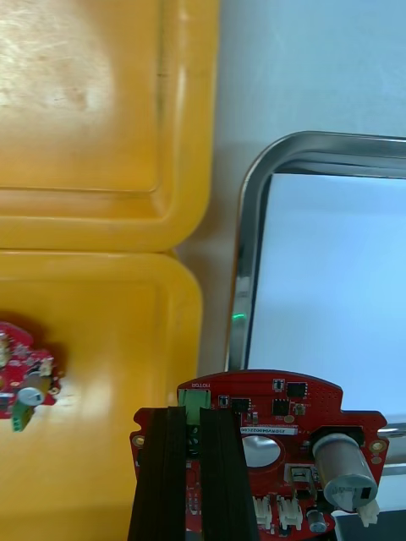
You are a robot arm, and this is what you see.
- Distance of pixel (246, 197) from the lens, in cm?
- 19.4 centimeters
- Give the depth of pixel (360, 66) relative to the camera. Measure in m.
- 0.201 meters
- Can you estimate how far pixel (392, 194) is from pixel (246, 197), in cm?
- 11.1 centimeters
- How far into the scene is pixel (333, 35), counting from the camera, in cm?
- 19.4 centimeters
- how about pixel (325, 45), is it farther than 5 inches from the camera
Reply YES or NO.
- YES
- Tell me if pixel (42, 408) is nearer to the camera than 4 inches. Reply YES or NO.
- NO
